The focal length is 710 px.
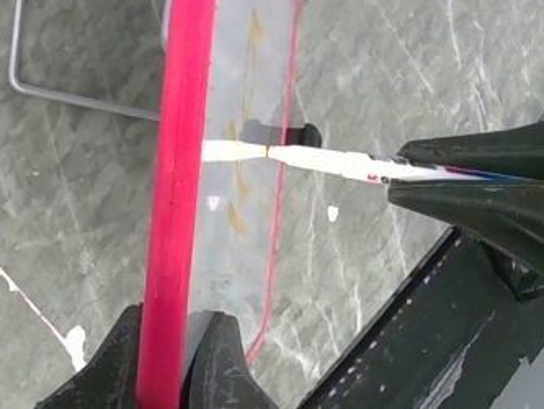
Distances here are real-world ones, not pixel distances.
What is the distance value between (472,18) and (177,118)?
461 mm

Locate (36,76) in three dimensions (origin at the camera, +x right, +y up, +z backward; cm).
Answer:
(-11.4, 6.2, -33.5)

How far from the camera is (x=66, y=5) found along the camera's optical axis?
344mm

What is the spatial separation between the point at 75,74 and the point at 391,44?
0.21 m

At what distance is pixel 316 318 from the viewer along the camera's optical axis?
43.1 cm

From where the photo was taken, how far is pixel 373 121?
0.46 m

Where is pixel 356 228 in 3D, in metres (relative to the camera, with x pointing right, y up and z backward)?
(0.052, -0.015, -0.450)

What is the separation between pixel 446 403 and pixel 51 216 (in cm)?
30.2

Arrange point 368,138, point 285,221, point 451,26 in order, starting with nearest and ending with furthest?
point 285,221, point 368,138, point 451,26

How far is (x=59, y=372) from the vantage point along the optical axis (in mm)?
339

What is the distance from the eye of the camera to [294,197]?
1.388 feet

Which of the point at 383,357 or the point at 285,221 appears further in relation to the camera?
the point at 383,357

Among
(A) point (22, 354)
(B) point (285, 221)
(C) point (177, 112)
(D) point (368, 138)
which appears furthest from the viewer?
(D) point (368, 138)

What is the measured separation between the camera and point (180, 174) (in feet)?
0.31

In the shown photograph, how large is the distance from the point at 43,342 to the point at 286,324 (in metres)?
0.15

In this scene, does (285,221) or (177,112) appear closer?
(177,112)

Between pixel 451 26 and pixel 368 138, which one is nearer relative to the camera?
pixel 368 138

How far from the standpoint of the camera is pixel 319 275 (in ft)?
1.42

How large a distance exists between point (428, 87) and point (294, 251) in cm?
15.4

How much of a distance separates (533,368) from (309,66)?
0.29 metres

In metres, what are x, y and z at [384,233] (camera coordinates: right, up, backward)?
(0.071, -0.019, -0.464)

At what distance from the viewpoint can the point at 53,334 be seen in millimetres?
337

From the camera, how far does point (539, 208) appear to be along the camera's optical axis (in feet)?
0.74
